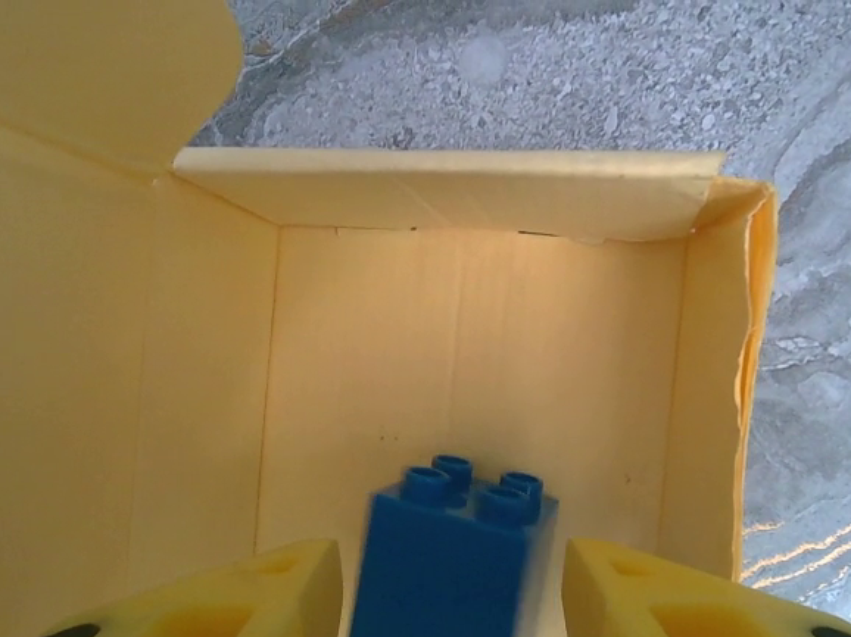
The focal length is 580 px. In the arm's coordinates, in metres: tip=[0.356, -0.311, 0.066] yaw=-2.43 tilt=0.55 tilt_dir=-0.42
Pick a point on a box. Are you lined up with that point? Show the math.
Box: pixel (451, 353)
Spot straight below the gripper: (466, 552)
Error right in the picture ≈ -0.011 m
Error up in the picture ≈ 0.037 m
Picture right, in the arm's axes = (cos(yaw), sin(yaw)) = (cos(-2.43), sin(-2.43)) = (-0.757, -0.653)
Picture up, in the arm's axes = (-sin(yaw), cos(yaw)) = (0.653, -0.757)
Move = error right · picture right + error up · picture up = -0.011 · (-0.757, -0.653) + 0.037 · (0.653, -0.757) = (0.032, -0.021) m
Goal = tip + move = (0.356, -0.311) + (0.032, -0.021) = (0.388, -0.332) m
Length of the move = √(0.032² + (-0.021)²) = 0.038 m
Lined up (within 0.02 m)? 0.038 ≥ 0.02, so no
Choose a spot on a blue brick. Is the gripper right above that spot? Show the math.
Blue brick: pixel (443, 589)
Spot straight below the gripper: (466, 552)
Error right in the picture ≈ -0.004 m
Error up in the picture ≈ -0.007 m
Picture right, in the arm's axes = (cos(yaw), sin(yaw)) = (cos(-2.43), sin(-2.43)) = (-0.757, -0.653)
Picture up, in the arm's axes = (-sin(yaw), cos(yaw)) = (0.653, -0.757)
Move = error right · picture right + error up · picture up = -0.004 · (-0.757, -0.653) + (-0.007) · (0.653, -0.757) = (-0.002, 0.008) m
Goal = tip + move = (0.356, -0.311) + (-0.002, 0.008) = (0.354, -0.303) m
Length of the move = √((-0.002)² + 0.008²) = 0.008 m
Lined up (within 0.02 m)? 0.008 < 0.02, so yes
